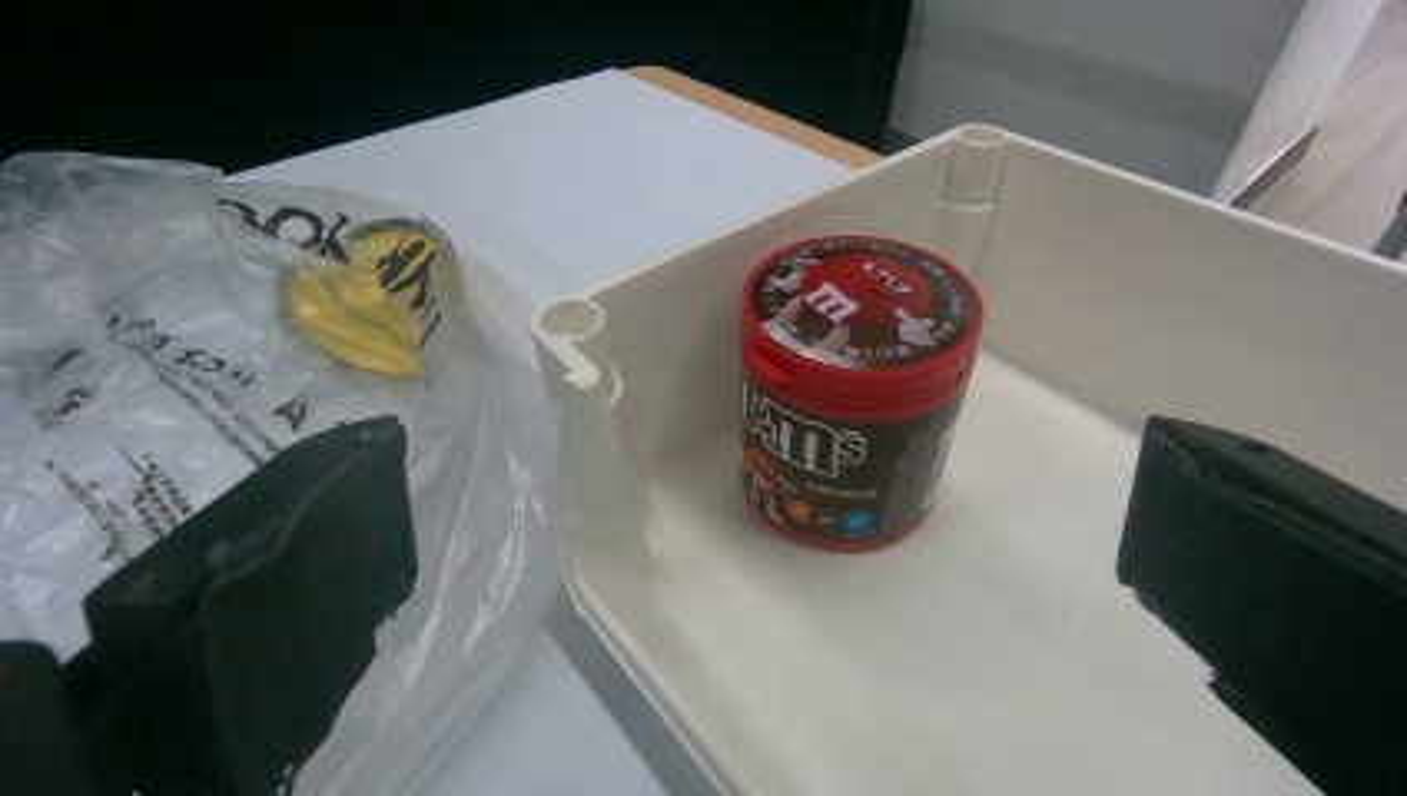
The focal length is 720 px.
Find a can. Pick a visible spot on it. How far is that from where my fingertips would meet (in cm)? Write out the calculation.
Where the fingertips would meet: at (759, 439), depth ≈ 11.2 cm
Can: at (857, 389), depth ≈ 17.5 cm
Ahead = object depth − fingertip depth = 17.5 − 11.2 = 6.3 cm
Right of the fingertips ≈ 2.9 cm
Down from the fingertips ≈ -0.8 cm
Distance = √(ahead² + right² + down²) = √(6.3² + 2.9² + (-0.8)²) = 7.0 cm
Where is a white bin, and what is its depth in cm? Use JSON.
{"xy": [1163, 283], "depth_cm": 23.2}
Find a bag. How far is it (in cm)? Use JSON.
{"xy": [147, 363], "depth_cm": 26.8}
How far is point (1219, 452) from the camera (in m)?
0.075
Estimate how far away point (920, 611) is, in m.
0.206
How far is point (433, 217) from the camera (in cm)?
38.6
